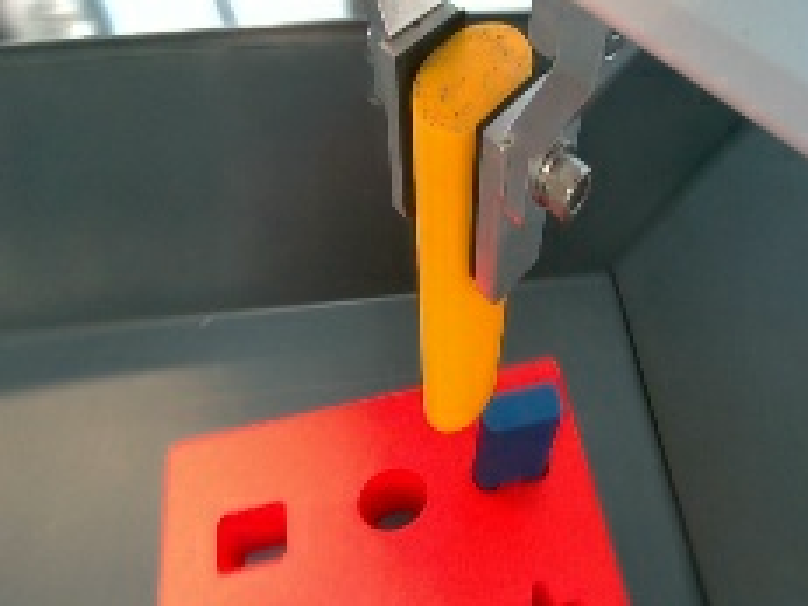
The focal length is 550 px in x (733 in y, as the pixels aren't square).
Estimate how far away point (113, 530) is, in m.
0.33
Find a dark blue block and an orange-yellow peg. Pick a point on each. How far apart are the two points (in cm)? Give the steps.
Dark blue block: at (519, 429), depth ≈ 26.1 cm
Orange-yellow peg: at (484, 64), depth ≈ 13.4 cm
Offset across the image ≈ 8.9 cm
Depth offset = 26.1 - 13.4 = 12.7 cm
Straight-line distance = √(offset across the image² + depth offset²) = √(8.9² + 12.7²) = 15.5 cm
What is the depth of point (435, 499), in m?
0.29
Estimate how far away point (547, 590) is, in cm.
27.7
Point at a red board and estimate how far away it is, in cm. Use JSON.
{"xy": [334, 597], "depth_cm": 27.2}
